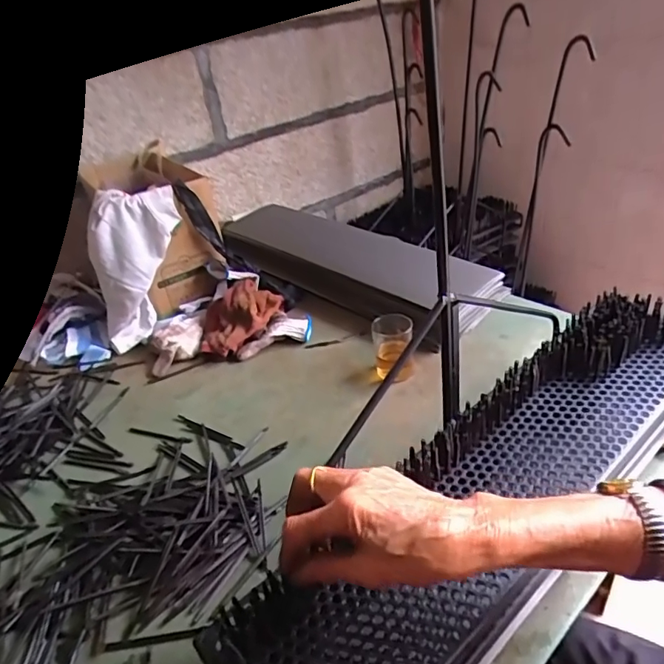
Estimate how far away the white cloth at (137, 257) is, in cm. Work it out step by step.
Endpoints: (112, 189), (124, 353)
Real size ≈ 28.3 cm
Size in pixels = √((124 - 112)² + (353 - 189)²) = 164 px
Focal length ≈ 500 px
Distance from the camera = focal length × real size / size in pixels = 500 × 28.3 / 164 = 86.3 cm
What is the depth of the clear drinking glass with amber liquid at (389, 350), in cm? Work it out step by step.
Endpoints: (395, 313), (395, 381)
Real size ≈ 9.7 cm
Size in pixels = 381 - 313 = 68 px
Distance from the camera = focal length × real size / size in pixels = 500 × 9.7 / 68 = 71.3 cm
